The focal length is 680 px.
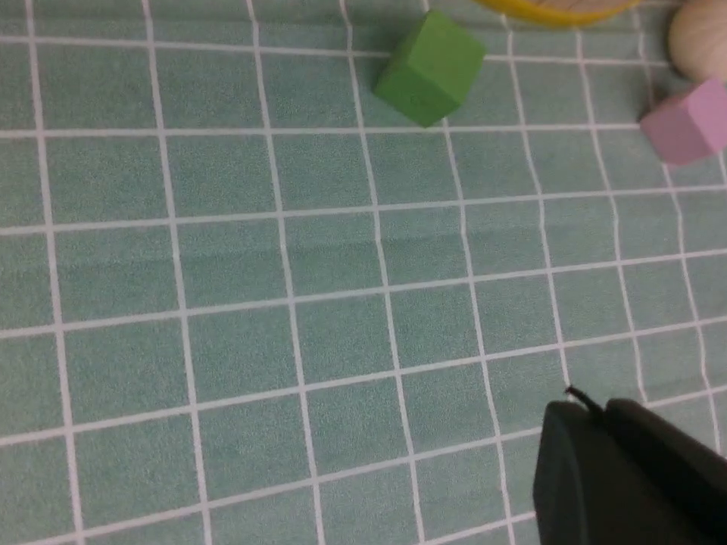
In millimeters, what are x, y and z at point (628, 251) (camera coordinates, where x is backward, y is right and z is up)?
(-392, 148, 12)

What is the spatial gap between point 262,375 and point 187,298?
4.6 cm

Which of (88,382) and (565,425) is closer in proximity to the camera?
(565,425)

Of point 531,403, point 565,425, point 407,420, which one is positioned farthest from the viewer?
point 531,403

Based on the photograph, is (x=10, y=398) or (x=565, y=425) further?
(x=10, y=398)

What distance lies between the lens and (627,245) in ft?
1.286

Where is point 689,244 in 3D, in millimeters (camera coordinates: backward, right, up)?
(-410, 189, 16)

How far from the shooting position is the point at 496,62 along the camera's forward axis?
0.377 m

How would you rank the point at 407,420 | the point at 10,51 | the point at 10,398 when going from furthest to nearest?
the point at 407,420 > the point at 10,51 > the point at 10,398

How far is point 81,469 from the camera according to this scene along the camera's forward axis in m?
0.261

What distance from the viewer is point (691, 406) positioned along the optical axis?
1.283 ft

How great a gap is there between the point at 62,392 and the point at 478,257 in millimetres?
205

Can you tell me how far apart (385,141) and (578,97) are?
0.128 metres

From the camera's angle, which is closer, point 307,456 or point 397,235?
point 307,456

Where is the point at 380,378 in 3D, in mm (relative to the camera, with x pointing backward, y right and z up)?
(-318, 8, -49)

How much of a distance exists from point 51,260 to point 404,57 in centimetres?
17.8

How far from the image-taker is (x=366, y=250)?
0.326 metres

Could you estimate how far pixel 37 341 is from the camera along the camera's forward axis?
0.856 ft

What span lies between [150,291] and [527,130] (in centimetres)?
21.9

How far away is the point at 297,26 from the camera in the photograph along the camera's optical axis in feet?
1.087

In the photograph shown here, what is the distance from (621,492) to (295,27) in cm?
29.0

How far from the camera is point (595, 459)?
0.097m

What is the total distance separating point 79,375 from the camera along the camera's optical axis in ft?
0.871
